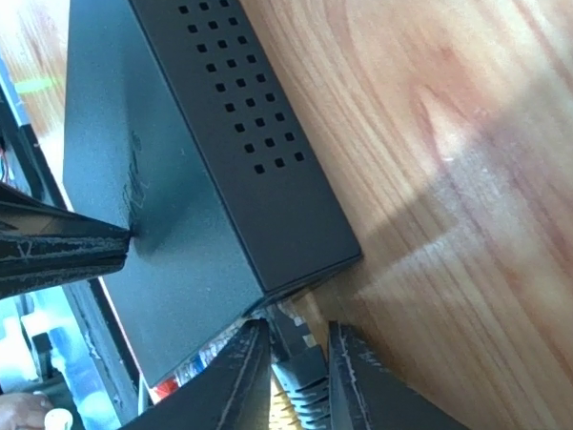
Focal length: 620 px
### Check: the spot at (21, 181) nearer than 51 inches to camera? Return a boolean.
True

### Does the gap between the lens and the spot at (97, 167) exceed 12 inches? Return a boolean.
False

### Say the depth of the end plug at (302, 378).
I'd say 5.7 inches.

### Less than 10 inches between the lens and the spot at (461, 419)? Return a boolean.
True

